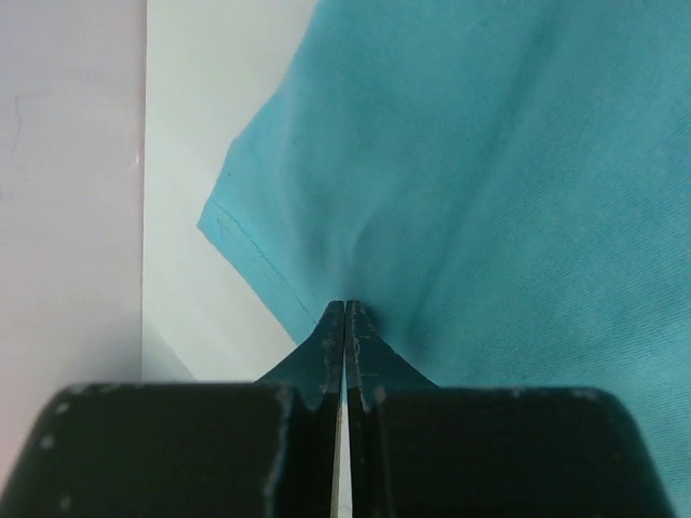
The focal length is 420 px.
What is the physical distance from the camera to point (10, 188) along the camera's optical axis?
184 mm

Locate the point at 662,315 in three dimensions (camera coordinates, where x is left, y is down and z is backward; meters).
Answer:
(-0.068, 0.012, -0.091)

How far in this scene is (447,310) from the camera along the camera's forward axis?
0.417 feet

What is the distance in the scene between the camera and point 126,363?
34.3 centimetres

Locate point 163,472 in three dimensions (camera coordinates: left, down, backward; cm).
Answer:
(1.4, 1.5, -3.1)

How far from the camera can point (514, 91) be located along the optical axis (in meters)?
0.09

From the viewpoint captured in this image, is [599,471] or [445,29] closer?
[599,471]

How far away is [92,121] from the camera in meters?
0.19

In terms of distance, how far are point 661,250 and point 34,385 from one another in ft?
1.15

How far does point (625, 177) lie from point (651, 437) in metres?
0.06

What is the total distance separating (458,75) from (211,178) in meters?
0.12

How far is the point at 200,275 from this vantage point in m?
0.23

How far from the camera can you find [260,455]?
3.1cm

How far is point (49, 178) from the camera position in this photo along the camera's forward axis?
0.637 ft

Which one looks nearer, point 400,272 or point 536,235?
point 536,235

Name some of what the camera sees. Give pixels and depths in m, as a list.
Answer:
- teal cloth (486, 162): 0.103 m

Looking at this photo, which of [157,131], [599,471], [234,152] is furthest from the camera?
[157,131]

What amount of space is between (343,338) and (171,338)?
0.22 meters
